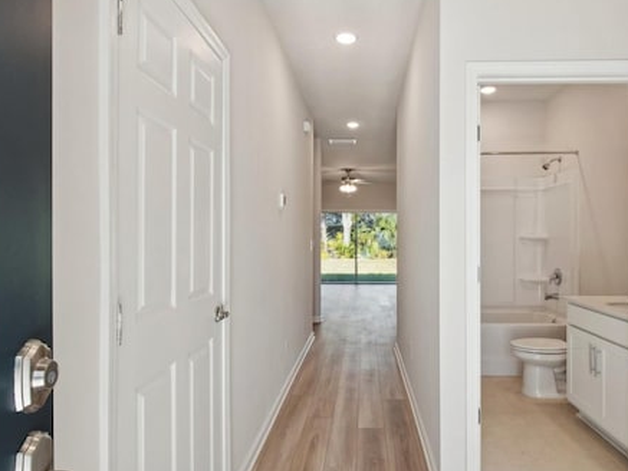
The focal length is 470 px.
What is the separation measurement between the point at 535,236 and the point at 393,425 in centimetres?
269

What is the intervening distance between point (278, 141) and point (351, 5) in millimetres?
1072

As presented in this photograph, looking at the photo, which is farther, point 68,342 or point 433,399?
point 433,399

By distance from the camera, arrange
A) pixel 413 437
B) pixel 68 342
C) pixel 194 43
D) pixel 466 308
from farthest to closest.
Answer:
pixel 413 437
pixel 466 308
pixel 194 43
pixel 68 342

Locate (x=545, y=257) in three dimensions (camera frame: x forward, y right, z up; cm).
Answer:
(475, 245, -23)

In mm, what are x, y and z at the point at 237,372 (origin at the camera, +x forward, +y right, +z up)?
(2390, -380, -696)

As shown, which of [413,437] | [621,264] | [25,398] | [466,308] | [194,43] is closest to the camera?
[25,398]

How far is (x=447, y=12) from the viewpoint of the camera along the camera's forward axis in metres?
2.26

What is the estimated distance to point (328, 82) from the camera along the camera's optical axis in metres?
4.52

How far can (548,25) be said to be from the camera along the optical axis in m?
2.22

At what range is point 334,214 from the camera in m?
13.1

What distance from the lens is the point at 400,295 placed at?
16.2 ft

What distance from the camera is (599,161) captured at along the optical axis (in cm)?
388

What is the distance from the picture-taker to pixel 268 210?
10.5ft

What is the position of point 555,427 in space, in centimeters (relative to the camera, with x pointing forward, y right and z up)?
(301, 163, -130)

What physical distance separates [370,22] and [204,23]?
1730 millimetres

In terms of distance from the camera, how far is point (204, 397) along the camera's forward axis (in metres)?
1.89

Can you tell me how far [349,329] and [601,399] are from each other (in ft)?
13.9

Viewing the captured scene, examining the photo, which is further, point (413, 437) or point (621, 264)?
point (621, 264)

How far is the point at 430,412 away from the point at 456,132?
1.54 m

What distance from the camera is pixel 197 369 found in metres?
1.81

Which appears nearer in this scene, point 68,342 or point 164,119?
point 68,342

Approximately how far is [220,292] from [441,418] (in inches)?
48.5
